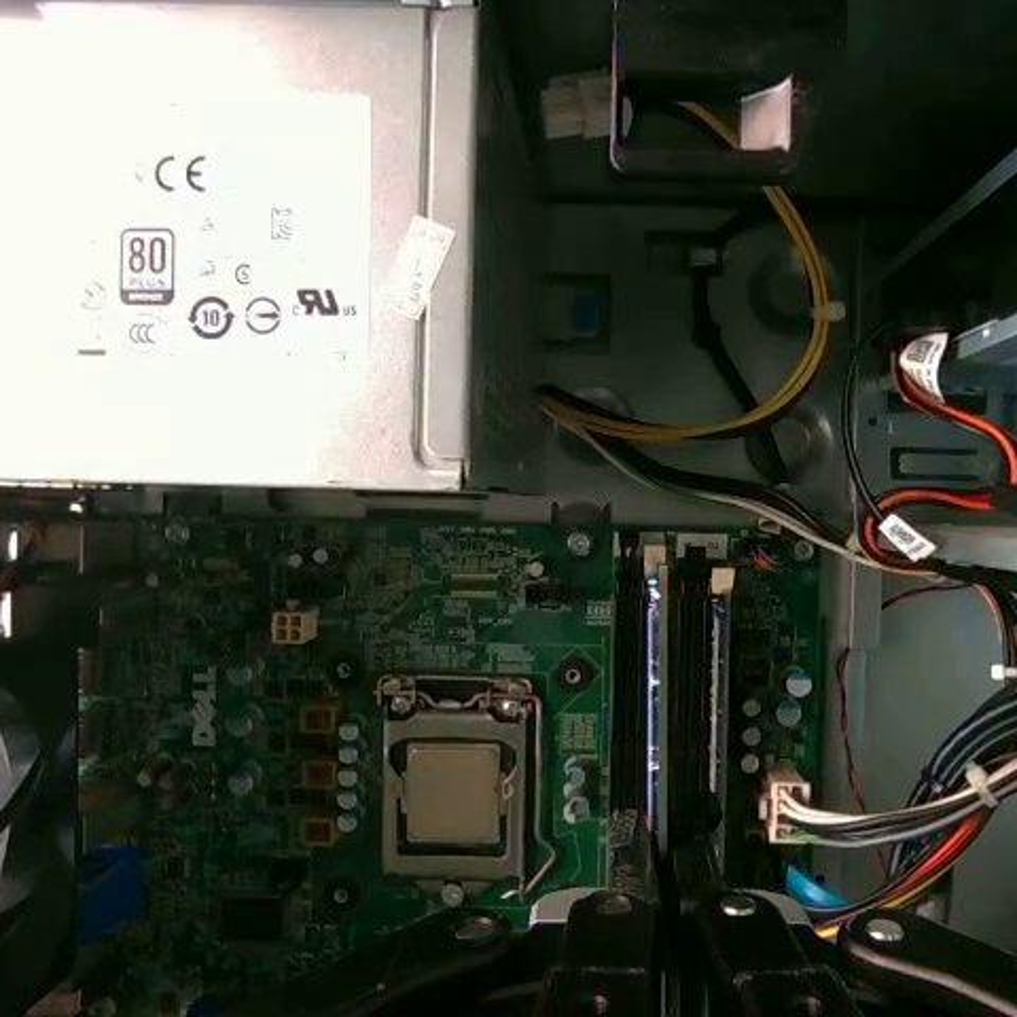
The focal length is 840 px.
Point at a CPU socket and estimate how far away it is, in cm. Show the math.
Location: (462, 778)
Endpoints: (459, 678), (461, 881)
Apparent span = √((461 − 459)² + (881 − 678)²) = 203 px
Real span ≈ 6.6 cm
Distance from the camera = focal length × real span ÷ apparent span = 840 × 6.6 ÷ 203 = 27.3 cm
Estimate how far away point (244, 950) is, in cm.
27.6
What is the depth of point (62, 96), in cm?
13.1
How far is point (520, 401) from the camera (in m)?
0.208
